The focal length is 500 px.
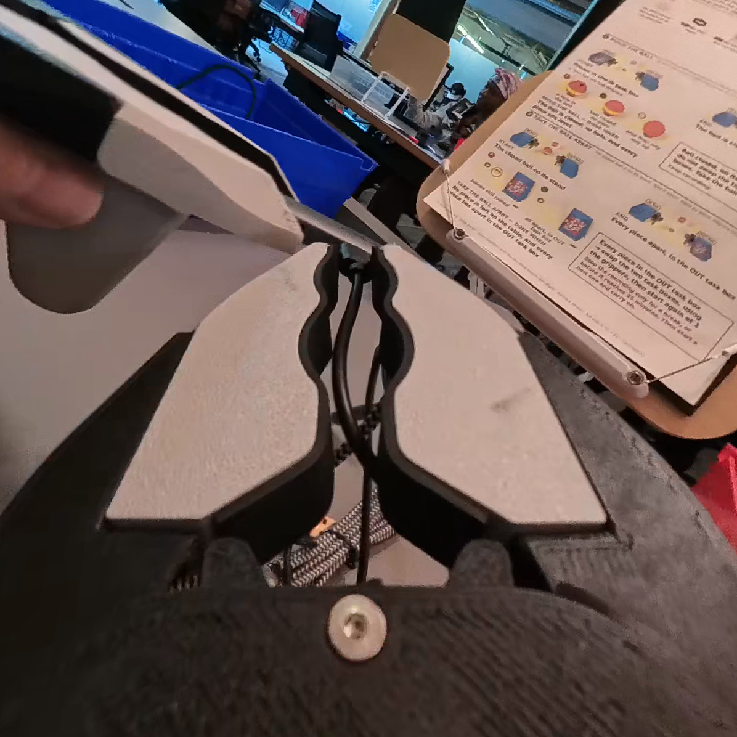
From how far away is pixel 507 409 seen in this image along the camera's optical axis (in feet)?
0.270

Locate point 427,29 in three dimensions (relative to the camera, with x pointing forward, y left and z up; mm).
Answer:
(1761, -234, 1346)

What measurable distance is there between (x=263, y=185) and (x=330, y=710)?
0.110m

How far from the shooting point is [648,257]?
43.0 centimetres

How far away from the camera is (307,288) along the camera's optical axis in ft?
0.348

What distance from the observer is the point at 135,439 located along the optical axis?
0.076m

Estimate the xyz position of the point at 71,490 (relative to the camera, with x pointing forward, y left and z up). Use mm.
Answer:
(70, 40, -16)

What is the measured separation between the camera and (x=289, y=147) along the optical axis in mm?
412

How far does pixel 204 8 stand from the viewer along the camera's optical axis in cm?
289.7

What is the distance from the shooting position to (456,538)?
0.245 feet

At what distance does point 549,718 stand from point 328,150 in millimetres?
471

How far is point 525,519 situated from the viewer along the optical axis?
6.9cm

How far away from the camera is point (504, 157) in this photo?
0.468 meters

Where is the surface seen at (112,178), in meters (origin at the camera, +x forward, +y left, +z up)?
(0.111, 0.061, 0.046)
